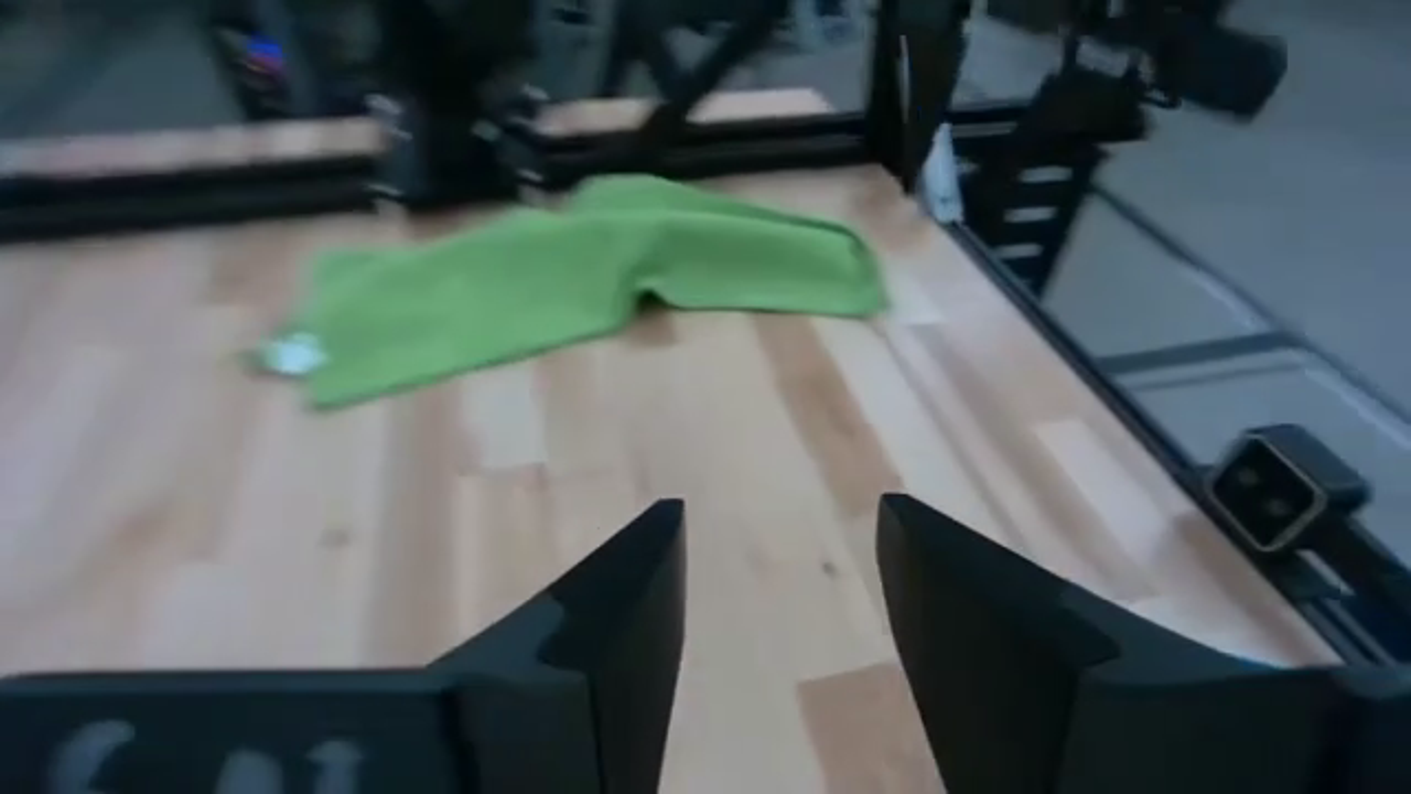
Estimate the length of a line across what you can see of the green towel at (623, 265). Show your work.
Physical span ≈ 36.6 cm
Edge pixels: (290, 323), (844, 227)
Span in the image = sqrt((844 - 290)^2 + (323 - 227)^2) = 562 px
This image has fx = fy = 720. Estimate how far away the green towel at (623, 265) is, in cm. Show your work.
Depth = focal length * physical span / span in the image = 720 * 36.6 / 562 = 46.9 cm
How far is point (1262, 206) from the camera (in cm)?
243.4
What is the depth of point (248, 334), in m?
0.448
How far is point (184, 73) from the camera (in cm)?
279.6
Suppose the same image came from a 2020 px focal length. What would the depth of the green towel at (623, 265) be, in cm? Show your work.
Depth = focal length * physical span / span in the image = 2020 * 36.6 / 562 = 131.6 cm
